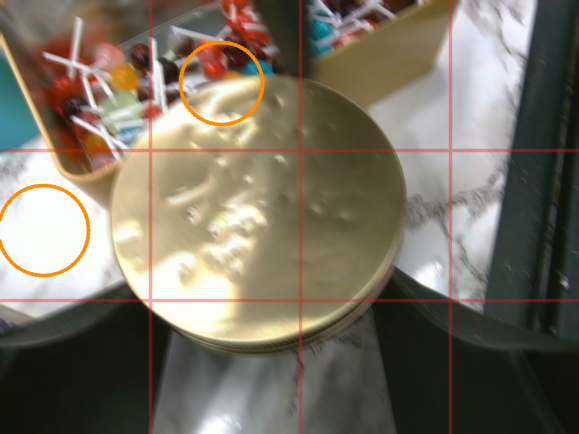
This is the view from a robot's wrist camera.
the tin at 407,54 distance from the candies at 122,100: 14.3 cm.
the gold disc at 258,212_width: 8.0 cm.
